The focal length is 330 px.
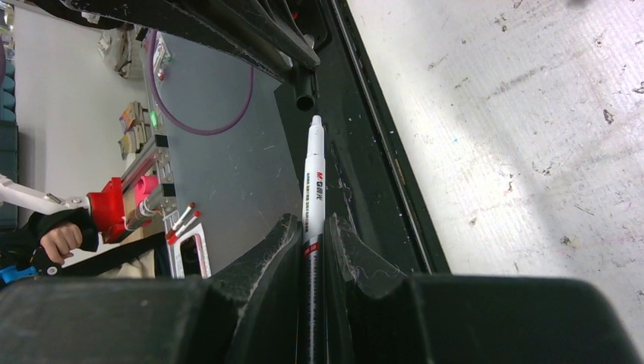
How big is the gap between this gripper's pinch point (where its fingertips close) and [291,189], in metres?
0.32

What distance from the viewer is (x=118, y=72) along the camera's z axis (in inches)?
104.93

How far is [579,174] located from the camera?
9.71 inches

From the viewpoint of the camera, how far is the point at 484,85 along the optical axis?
294 millimetres

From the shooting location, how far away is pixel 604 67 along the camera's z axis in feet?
0.78

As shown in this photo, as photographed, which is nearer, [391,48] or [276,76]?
[276,76]

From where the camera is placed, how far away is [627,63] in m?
0.23

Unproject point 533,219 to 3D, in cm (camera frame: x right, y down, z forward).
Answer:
(17.4, 3.1, 26.6)

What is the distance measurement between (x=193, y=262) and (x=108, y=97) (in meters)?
2.50

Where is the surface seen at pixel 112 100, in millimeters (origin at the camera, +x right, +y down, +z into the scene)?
(-1626, -635, 2558)

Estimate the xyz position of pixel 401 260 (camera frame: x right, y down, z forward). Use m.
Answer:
(0.086, 0.084, 0.348)

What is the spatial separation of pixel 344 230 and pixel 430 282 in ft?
0.28

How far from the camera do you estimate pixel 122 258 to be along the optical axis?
36.37 inches

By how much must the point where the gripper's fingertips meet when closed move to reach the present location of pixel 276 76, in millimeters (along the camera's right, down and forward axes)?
(-23, -81, 47)

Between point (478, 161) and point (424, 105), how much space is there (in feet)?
0.26

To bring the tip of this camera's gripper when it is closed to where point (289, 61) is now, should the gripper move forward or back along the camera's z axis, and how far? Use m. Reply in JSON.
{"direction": "forward", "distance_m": 0.049}

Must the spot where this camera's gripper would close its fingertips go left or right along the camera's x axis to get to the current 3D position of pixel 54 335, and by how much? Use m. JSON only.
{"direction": "left", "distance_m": 0.020}

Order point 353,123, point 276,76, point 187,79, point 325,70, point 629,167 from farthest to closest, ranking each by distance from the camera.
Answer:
point 187,79
point 325,70
point 353,123
point 629,167
point 276,76

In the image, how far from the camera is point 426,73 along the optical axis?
1.092ft

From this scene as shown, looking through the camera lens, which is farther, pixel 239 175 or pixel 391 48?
pixel 239 175

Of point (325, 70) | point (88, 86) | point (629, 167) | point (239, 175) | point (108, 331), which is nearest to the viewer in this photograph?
point (108, 331)

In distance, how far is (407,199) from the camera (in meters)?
0.35

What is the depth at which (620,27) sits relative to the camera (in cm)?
23.3

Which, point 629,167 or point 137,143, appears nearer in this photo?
point 629,167

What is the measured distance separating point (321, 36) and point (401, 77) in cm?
13.5

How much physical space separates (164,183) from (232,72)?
0.32 meters

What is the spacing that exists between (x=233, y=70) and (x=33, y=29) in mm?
2868
